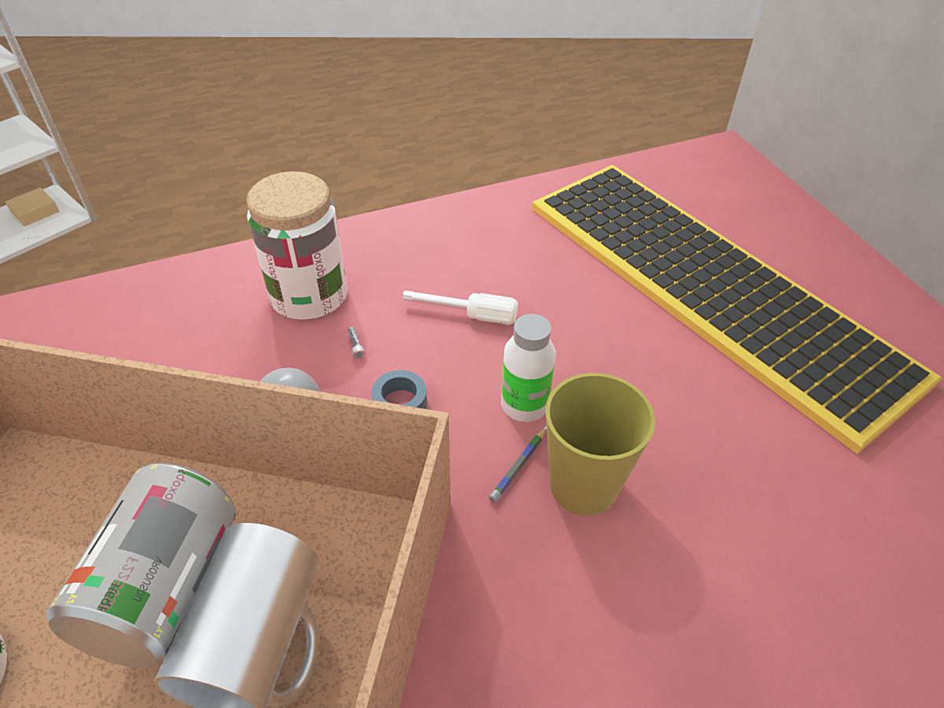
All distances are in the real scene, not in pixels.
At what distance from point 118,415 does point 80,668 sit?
0.617 ft

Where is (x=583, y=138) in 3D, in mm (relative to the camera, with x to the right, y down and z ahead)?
(365, -705, 2397)

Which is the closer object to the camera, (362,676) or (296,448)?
(362,676)

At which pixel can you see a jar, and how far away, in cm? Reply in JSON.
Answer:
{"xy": [297, 244], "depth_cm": 66.2}

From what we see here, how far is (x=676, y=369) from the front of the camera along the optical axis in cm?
69.9

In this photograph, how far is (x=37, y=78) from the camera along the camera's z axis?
8.639ft

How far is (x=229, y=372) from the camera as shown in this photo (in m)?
0.691

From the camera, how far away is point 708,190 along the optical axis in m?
0.895

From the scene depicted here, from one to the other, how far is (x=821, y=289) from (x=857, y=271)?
0.188 feet

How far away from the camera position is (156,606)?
1.425ft

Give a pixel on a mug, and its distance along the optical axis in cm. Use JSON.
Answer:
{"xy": [245, 624], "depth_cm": 43.6}

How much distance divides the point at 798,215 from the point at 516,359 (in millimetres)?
467

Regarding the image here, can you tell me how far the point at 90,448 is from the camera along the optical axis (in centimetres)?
62.8

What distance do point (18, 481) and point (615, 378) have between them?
494mm

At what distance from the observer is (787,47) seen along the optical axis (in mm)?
862

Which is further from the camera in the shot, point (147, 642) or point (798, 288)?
point (798, 288)

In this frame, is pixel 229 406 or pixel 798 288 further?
pixel 798 288

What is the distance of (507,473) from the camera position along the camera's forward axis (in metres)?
0.609

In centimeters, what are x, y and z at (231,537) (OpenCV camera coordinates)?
(-15.6, 11.9, 47.6)
